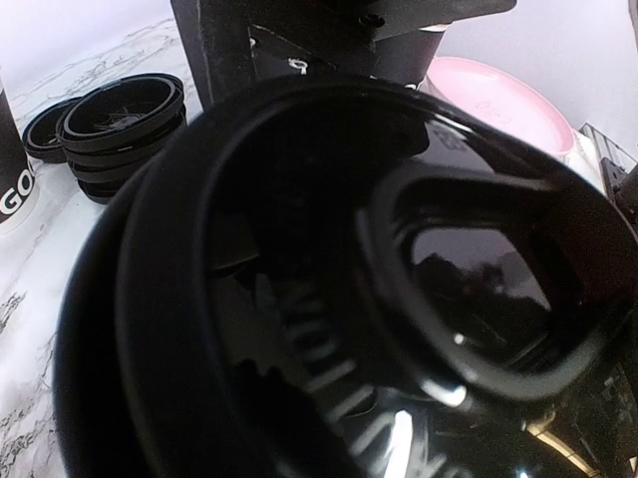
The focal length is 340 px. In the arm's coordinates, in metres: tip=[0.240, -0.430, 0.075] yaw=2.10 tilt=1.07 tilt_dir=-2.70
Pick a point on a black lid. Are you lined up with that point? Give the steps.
Black lid: at (41, 141)
Spot straight below the gripper: (309, 434)
Error right in the image ≈ -0.255 m
Error up in the image ≈ 0.196 m
Image right, in the arm's axes = (cos(yaw), sin(yaw)) = (cos(2.10), sin(2.10)) = (-0.505, 0.863)
Image up, in the arm's axes = (-sin(yaw), cos(yaw)) = (-0.863, -0.505)
Move = error right × image right + error up × image up = -0.255 × (-0.505, 0.863) + 0.196 × (-0.863, -0.505) = (-0.040, -0.319) m
Goal = tip + move = (0.240, -0.430) + (-0.040, -0.319) = (0.200, -0.749) m
Length of the move = √((-0.040)² + (-0.319)²) = 0.321 m
Lined up (within 0.02 m)? 0.321 ≥ 0.02, so no
